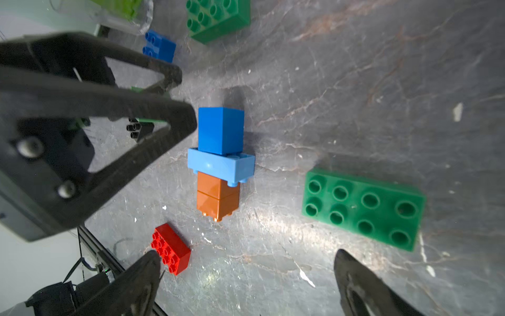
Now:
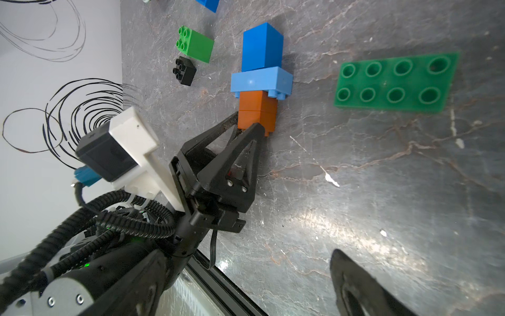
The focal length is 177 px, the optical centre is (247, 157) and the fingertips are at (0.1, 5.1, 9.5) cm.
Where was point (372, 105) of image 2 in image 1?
[342, 227]
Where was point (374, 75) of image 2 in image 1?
[342, 200]
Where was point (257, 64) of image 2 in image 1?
[214, 148]
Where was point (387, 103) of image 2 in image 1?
[357, 229]
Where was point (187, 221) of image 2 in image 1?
out of view
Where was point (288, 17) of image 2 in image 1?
[247, 96]
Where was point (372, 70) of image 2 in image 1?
[339, 191]
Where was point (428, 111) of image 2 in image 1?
[399, 249]
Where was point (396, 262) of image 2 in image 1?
out of view
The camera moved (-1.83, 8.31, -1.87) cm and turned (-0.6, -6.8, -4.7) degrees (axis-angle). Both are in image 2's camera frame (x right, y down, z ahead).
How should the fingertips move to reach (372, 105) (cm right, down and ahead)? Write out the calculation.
Match in image 1: (342, 227)
Lens distortion: small
Without the rotation = (342, 227) rotated by (0.6, 6.8, 4.7) degrees = (364, 239)
Disparity in y = 239 - 105 = 134 px
Pixels from centre = 239 - 157 = 82 px
Depth = (focal length × move down - pixels from centre × move ahead) / disparity = (177 × 8.31 - 82 × (-1.87)) / 134 = (1470.87 - (-153.34)) / 134 = 1624.21 / 134 = 12.1 cm
Right of the camera ≈ 8.6 cm
Down from the camera ≈ -3.3 cm
Offset = (right, down, depth) - fingertips = (8.6, -3.3, 12.1) - (0.1, 5.1, 9.5) = (8.5, -8.4, 2.6) cm
Would closing now pinch that exact spot? no
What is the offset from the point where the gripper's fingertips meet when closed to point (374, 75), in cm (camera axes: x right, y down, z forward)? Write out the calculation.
Match in image 1: (342, 200)
Lens distortion: small
Without the rotation = (342, 200) rotated by (0.6, 6.8, 4.7) degrees = (366, 210)
Disparity in y = 210 - 75 = 135 px
Pixels from centre = 210 - 157 = 53 px
Depth = (focal length × move down - pixels from centre × move ahead) / disparity = (177 × 8.31 - 53 × (-1.87)) / 135 = (1470.87 - (-99.11)) / 135 = 1569.98 / 135 = 11.6 cm
Right of the camera ≈ 8.4 cm
Down from the camera ≈ -5.0 cm
Offset = (right, down, depth) - fingertips = (8.4, -5.0, 11.6) - (0.1, 5.1, 9.5) = (8.3, -10.1, 2.1) cm
Would closing now pinch that exact spot? no
